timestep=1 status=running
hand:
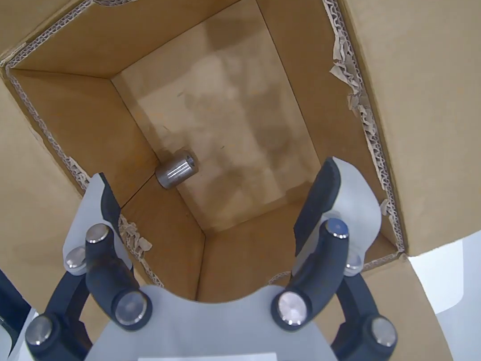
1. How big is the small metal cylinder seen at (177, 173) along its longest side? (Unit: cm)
6.4
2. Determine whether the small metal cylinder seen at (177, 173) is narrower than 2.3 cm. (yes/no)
no
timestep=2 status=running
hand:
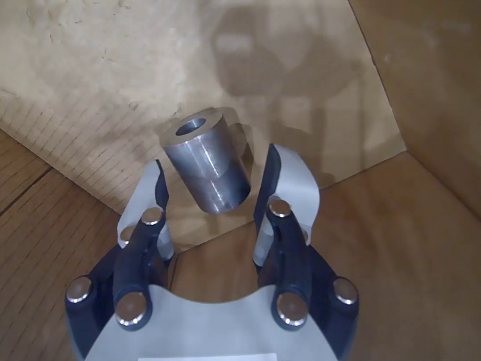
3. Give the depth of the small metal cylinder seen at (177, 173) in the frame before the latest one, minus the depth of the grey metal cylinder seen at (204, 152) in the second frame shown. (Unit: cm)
19.4
